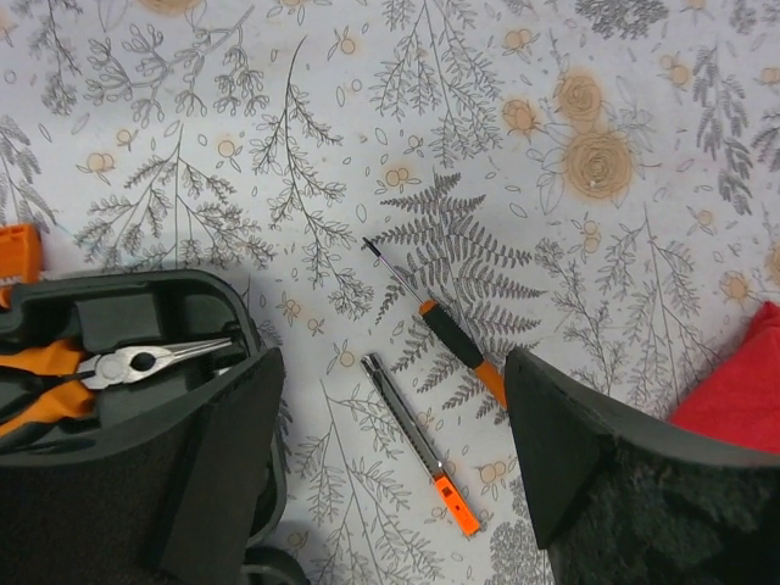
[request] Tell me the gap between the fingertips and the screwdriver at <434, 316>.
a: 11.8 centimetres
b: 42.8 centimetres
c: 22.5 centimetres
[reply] a
